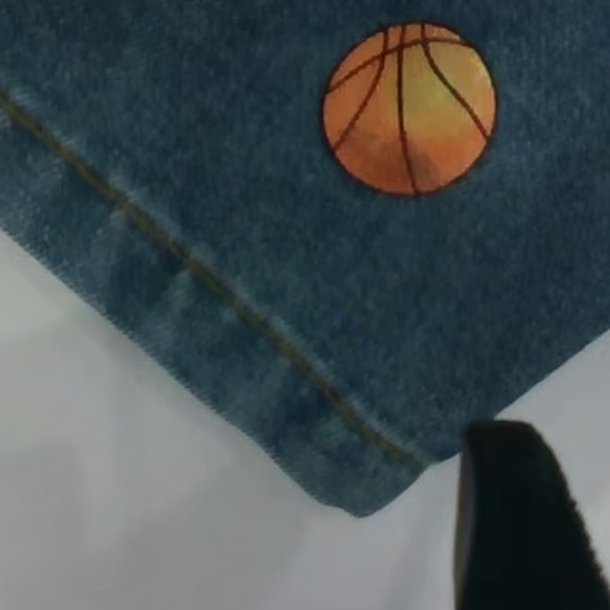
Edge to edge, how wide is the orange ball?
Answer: 2.8 centimetres.
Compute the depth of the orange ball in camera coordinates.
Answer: 19.1 centimetres.
